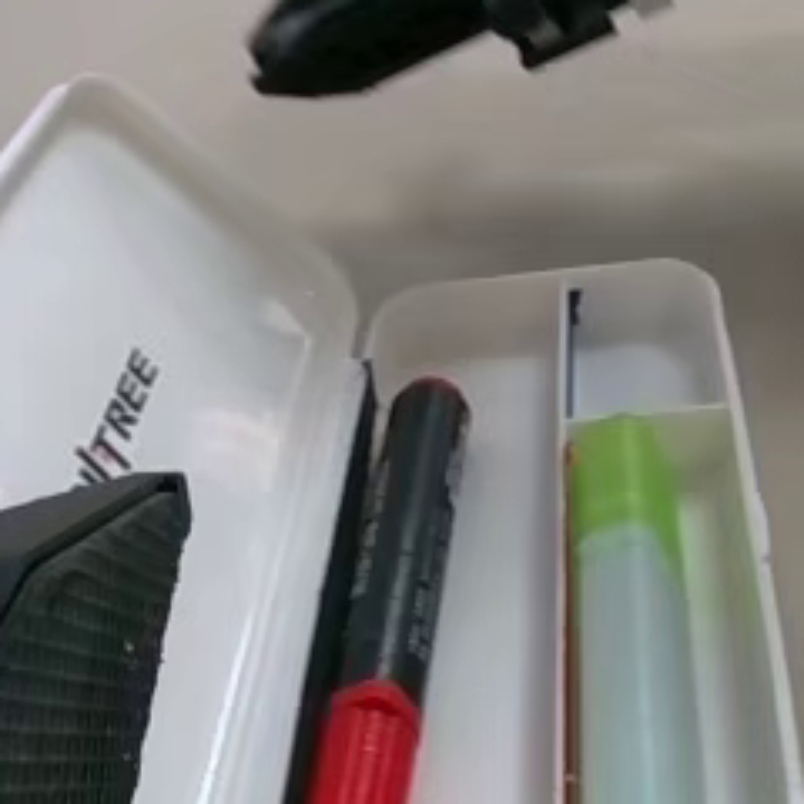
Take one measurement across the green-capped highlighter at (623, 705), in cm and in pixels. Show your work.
Physical size ≈ 2.1 cm
Opposite edges: (576, 707), (697, 703)
Size in the image = √((697 - 576)² + (707 - 703)²) = 121 px
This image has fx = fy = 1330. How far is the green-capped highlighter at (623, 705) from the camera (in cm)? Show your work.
Depth = focal length × physical size / size in the image = 1330 × 2.1 / 121 = 23.1 cm
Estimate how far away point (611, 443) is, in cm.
25.6
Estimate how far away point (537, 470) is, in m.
0.291
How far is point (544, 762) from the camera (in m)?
0.234
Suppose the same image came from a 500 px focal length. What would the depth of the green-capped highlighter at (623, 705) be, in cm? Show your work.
Depth = focal length × physical size / size in the image = 500 × 2.1 / 121 = 8.7 cm
